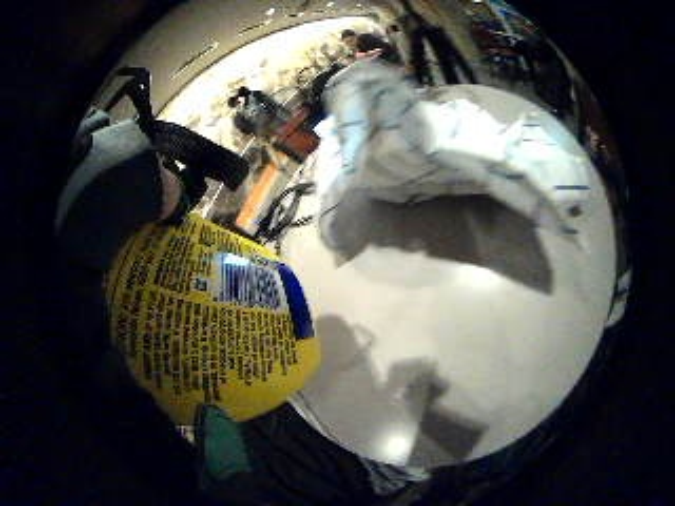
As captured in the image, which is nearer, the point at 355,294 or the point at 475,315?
the point at 475,315

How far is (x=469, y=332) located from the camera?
11.2cm

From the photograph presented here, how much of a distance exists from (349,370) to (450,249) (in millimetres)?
183

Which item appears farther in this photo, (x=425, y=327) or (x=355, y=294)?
(x=355, y=294)

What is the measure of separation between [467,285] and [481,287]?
0.052 ft

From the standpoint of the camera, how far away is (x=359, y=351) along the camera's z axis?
0.163 m

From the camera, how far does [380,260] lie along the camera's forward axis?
203 mm

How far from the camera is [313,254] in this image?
28.2 cm

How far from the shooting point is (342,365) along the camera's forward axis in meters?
0.164

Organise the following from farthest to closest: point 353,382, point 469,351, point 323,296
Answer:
1. point 323,296
2. point 353,382
3. point 469,351

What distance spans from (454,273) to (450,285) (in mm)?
14

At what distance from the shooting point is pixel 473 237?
148 mm

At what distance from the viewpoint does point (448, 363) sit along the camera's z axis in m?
0.108

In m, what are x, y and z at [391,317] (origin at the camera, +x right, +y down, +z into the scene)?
(0.054, 0.082, 0.163)

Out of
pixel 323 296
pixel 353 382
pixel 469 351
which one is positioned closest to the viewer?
pixel 469 351

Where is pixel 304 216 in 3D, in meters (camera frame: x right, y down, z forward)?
(-0.085, -0.062, 0.349)

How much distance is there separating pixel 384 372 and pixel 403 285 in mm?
99

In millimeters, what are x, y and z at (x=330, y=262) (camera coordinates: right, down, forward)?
(-20, 30, 251)

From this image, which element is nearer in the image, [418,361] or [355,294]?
[418,361]

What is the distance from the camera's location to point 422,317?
0.144m

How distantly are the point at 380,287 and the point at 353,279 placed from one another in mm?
42

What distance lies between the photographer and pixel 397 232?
0.207 meters

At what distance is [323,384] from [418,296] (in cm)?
16.7
